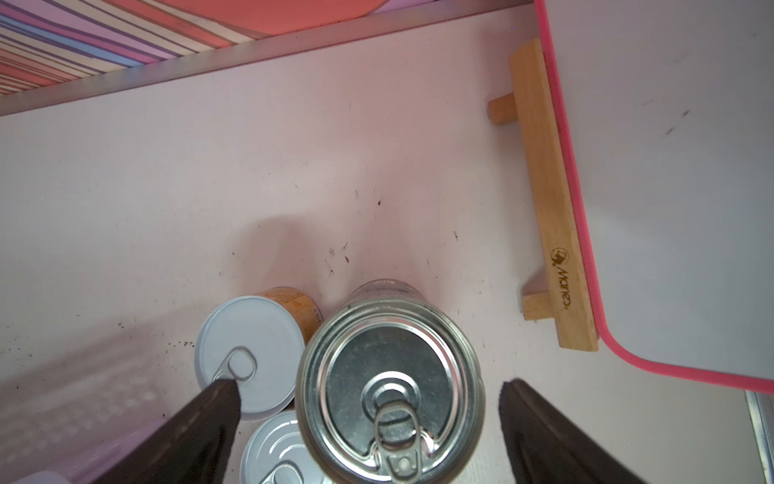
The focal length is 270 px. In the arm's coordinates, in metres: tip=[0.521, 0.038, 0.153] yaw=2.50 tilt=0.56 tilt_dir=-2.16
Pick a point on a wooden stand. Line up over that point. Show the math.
Wooden stand: pixel (548, 209)
Where the gripper would land: (377, 364)
Gap right in the picture ~ 0.111 m
Gap up in the picture ~ 0.079 m
Picture right, in the arm's axes = (cos(yaw), sin(yaw)) = (cos(2.50), sin(2.50)) = (-0.801, 0.598)
Picture up, in the arm's axes = (-sin(yaw), cos(yaw)) = (-0.598, -0.801)
Move = gap right * picture right + gap up * picture up = 0.111 * (-0.801, 0.598) + 0.079 * (-0.598, -0.801) = (-0.136, 0.003) m
Target = tip + move = (0.521, 0.038) + (-0.136, 0.003) = (0.385, 0.041) m
Length of the move = sqrt((-0.136)**2 + 0.003**2) = 0.136 m
Already lined up (within 0.02 m)? 0.136 >= 0.02, so no
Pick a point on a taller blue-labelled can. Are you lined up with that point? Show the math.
Taller blue-labelled can: pixel (390, 390)
Where the gripper would land: (377, 364)
Gap right in the picture ~ 0.006 m
Gap up in the picture ~ -0.011 m
Picture right, in the arm's axes = (cos(yaw), sin(yaw)) = (cos(2.50), sin(2.50)) = (-0.801, 0.598)
Picture up, in the arm's axes = (-sin(yaw), cos(yaw)) = (-0.598, -0.801)
Move = gap right * picture right + gap up * picture up = 0.006 * (-0.801, 0.598) + (-0.011) * (-0.598, -0.801) = (0.002, 0.012) m
Target = tip + move = (0.521, 0.038) + (0.002, 0.012) = (0.523, 0.050) m
Length of the move = sqrt(0.002**2 + 0.012**2) = 0.012 m
Lined up (within 0.02 m)? 0.012 < 0.02, so yes
